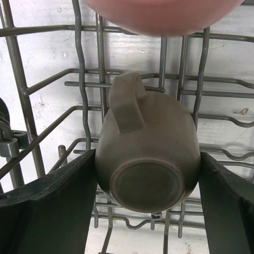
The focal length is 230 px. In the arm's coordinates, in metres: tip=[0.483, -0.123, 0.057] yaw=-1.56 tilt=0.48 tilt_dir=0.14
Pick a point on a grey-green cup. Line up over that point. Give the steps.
Grey-green cup: pixel (148, 153)
Going straight down, the gripper lands at: (149, 155)
Error right in the picture ≈ 0.004 m
Error up in the picture ≈ 0.021 m
Picture right, in the arm's axes = (cos(yaw), sin(yaw)) = (cos(-1.56), sin(-1.56)) = (0.011, -1.000)
Picture up, in the arm's axes = (-sin(yaw), cos(yaw)) = (1.000, 0.011)
Move = error right × picture right + error up × picture up = 0.004 × (0.011, -1.000) + 0.021 × (1.000, 0.011) = (0.021, -0.004) m
New position = tip + move = (0.483, -0.123) + (0.021, -0.004) = (0.504, -0.127) m
Length of the move = √(0.021² + (-0.004)²) = 0.021 m
Lined up to begin with (within 0.02 m)? 0.021 ≥ 0.02, so no
